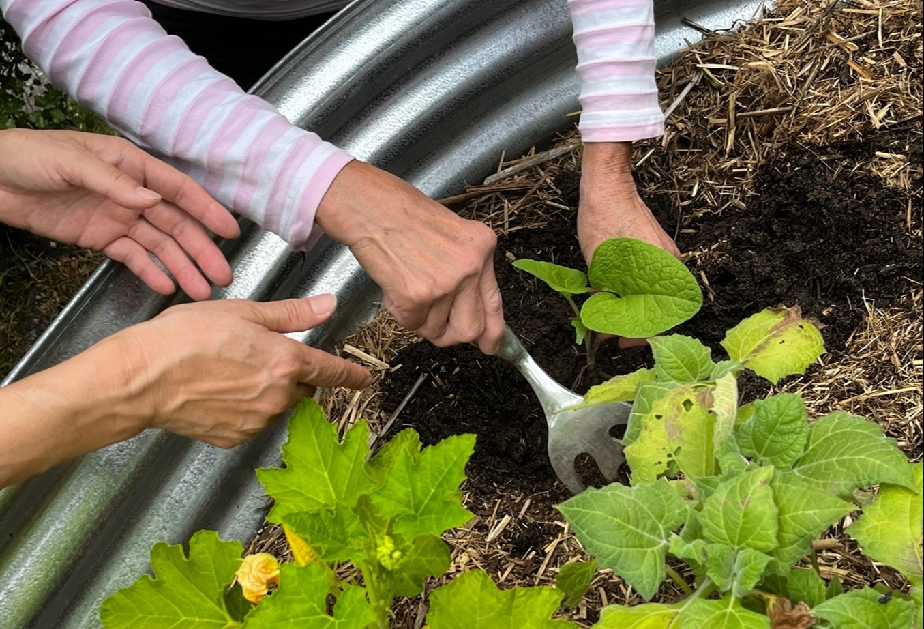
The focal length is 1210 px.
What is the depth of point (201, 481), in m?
1.157
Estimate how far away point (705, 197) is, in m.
1.166
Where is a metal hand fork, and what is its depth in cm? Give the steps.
Pixel: (569, 421)
Edges: (504, 327), (616, 476)
Span in the image = sqrt((616 - 504)^2 + (476 - 327)^2) = 186 px
Physical span ≈ 16.1 cm
Distance = focal length * physical span / span in the image = 1210 * 16.1 / 186 = 104.7 cm
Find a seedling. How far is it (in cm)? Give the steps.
Pixel: (624, 291)
Edges: (513, 264), (702, 295)
Span in the image = sqrt((702 - 513)^2 + (295 - 264)^2) = 192 px
Physical span ≈ 15.7 cm
Distance = focal length * physical span / span in the image = 1210 * 15.7 / 192 = 98.9 cm
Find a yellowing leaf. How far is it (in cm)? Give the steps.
Pixel: (775, 343)
Edges: (721, 343), (823, 342)
Span in the image = sqrt((823 - 721)^2 + (343 - 342)^2) = 102 px
Physical span ≈ 7.5 cm
Distance = focal length * physical span / span in the image = 1210 * 7.5 / 102 = 89.0 cm
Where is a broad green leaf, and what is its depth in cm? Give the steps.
Pixel: (627, 529)
Edges: (574, 496), (666, 551)
Span in the image = sqrt((666 - 574)^2 + (551 - 496)^2) = 107 px
Physical span ≈ 7.3 cm
Distance = focal length * physical span / span in the image = 1210 * 7.3 / 107 = 82.6 cm
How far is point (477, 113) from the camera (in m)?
1.237
